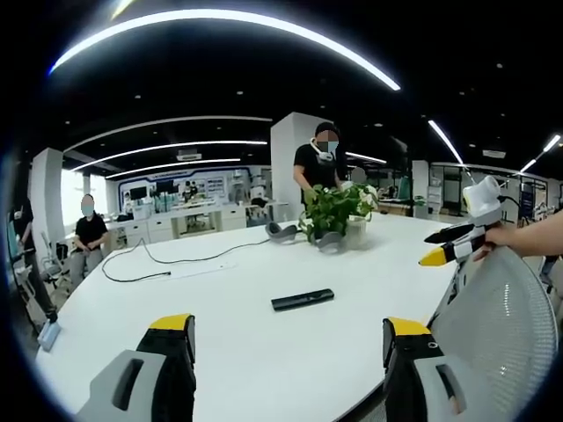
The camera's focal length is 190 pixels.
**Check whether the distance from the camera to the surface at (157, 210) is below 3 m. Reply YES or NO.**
NO

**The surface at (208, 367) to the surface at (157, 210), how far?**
5.23 m

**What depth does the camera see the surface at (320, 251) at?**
0.74 m

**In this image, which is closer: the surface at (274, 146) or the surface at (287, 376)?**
the surface at (287, 376)

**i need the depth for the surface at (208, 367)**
0.22 m

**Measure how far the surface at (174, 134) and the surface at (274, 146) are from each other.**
2.36 m

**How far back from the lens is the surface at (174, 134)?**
3.22 m

